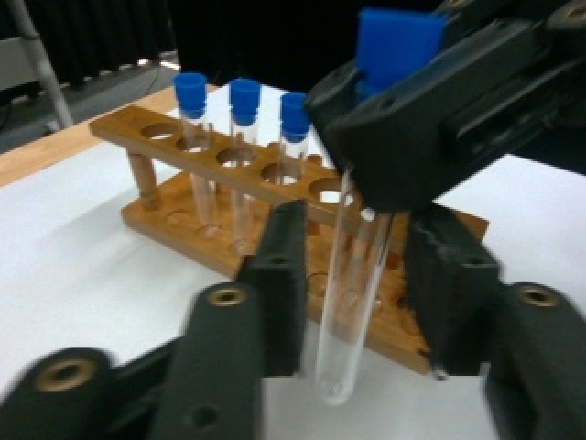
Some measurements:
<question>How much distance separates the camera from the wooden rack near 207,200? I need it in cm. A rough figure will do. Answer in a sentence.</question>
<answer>The camera sees the wooden rack near 207,200 at a depth of 26 cm.</answer>
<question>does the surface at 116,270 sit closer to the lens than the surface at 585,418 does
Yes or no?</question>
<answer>no</answer>
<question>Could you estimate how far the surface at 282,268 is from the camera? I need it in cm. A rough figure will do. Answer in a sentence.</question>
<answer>The surface at 282,268 sits 8 cm from the camera.</answer>
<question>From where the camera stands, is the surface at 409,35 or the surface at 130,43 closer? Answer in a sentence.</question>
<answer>Comparing the surface at 409,35 and the surface at 130,43, the smaller distance from the camera belongs to the surface at 409,35.</answer>
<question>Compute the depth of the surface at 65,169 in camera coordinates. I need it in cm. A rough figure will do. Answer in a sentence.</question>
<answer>In this image, the depth of the surface at 65,169 is roughly 38 cm.</answer>
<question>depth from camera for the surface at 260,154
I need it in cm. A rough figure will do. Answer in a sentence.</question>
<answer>The camera's distance to the surface at 260,154 comes out to 23 cm.</answer>
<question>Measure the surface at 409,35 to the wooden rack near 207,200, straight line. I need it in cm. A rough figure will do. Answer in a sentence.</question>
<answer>The vector from the surface at 409,35 to the wooden rack near 207,200 has a length of 20 cm.</answer>
